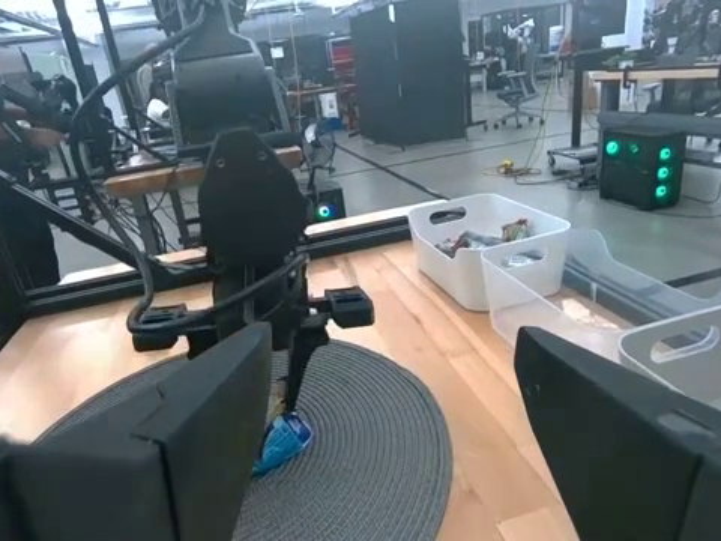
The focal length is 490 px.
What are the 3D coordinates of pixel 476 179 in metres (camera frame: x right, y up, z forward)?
(0.974, 0.764, 4.086)

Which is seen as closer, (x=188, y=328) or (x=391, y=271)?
(x=188, y=328)

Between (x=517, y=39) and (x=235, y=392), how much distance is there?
5636 millimetres

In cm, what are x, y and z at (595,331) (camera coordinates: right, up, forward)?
(17.2, -4.5, 35.8)

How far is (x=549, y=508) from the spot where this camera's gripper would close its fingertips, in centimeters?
27.1

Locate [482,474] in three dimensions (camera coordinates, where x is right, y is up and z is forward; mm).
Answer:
(87, -145, 346)

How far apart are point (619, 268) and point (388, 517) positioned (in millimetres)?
356

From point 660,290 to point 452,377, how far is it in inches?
8.28

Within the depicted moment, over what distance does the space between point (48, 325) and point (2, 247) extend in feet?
0.415

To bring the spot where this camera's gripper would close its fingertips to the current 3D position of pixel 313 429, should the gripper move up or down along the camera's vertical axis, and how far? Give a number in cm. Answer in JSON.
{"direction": "down", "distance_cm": 11.6}

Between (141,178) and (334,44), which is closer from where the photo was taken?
(141,178)

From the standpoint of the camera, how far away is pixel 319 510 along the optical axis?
0.332m

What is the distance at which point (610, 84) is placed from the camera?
3.537m

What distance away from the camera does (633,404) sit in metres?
0.069

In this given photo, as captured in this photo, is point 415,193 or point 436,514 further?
point 415,193

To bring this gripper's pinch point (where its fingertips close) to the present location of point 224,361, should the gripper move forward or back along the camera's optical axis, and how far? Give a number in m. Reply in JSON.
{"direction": "back", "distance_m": 0.027}

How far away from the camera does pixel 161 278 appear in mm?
734

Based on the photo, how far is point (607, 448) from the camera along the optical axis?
7.4 centimetres

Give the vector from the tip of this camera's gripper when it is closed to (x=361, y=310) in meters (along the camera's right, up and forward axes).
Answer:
(-0.007, -0.013, 0.271)

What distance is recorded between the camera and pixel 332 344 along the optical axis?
20.93 inches

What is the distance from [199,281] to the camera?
0.748 metres

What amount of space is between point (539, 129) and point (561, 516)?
5288mm

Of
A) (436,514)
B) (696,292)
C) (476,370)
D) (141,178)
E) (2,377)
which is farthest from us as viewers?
(696,292)

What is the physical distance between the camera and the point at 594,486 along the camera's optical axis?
7.7cm

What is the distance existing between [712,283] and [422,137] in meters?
3.511

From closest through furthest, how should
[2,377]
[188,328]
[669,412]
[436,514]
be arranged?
[669,412]
[436,514]
[188,328]
[2,377]

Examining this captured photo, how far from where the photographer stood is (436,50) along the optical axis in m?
4.980
